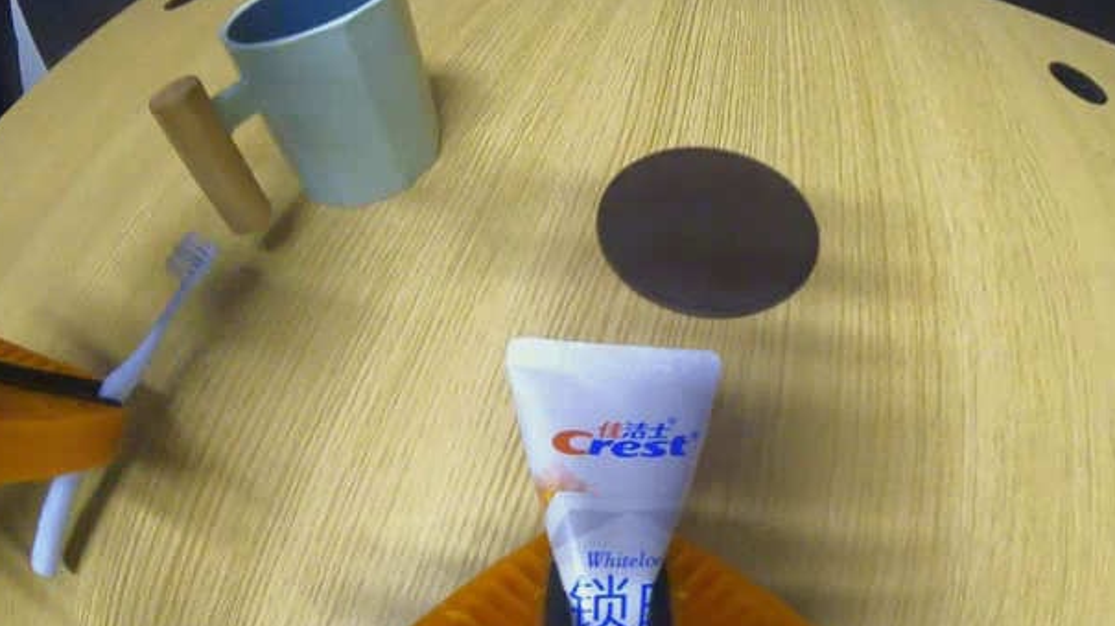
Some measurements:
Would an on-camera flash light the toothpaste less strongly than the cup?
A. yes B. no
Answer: B
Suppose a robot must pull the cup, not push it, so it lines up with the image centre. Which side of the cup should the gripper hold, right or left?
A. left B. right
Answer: B
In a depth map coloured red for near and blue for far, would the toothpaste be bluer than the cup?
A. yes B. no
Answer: B
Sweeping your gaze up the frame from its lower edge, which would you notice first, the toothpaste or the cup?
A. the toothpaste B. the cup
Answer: A
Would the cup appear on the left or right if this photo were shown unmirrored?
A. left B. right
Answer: A
